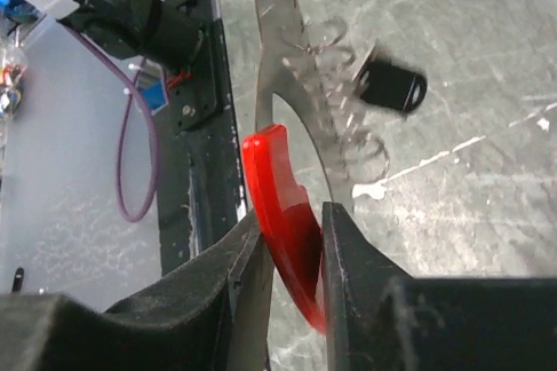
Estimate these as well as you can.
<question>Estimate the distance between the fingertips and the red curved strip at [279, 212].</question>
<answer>2.3 cm</answer>
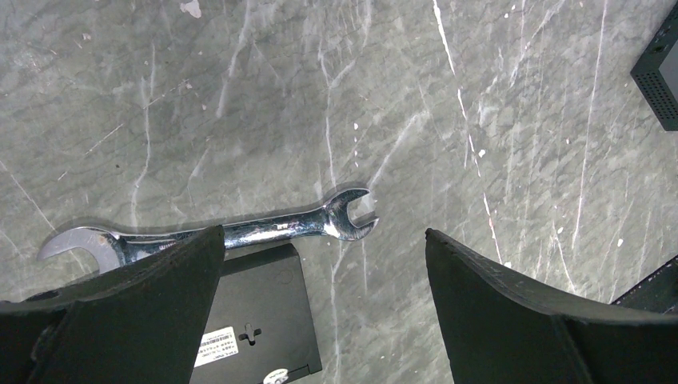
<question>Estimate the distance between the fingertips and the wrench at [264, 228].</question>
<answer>11.5 cm</answer>
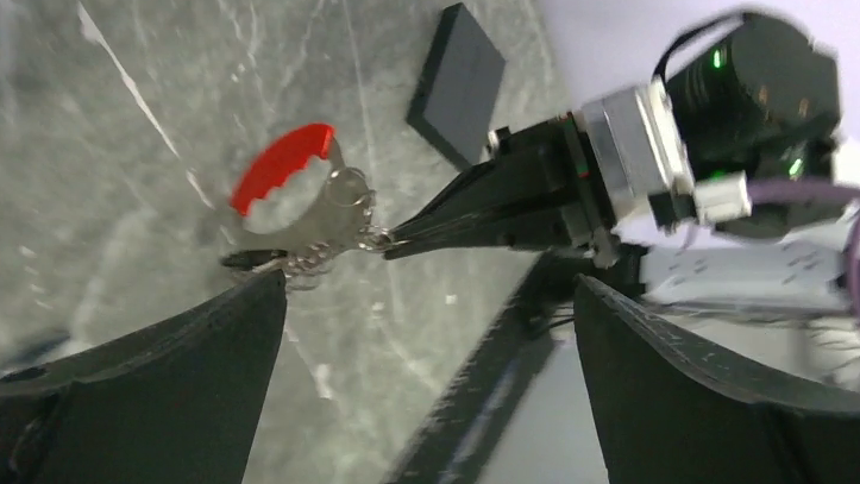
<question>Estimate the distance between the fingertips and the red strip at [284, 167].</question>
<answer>26.8 cm</answer>
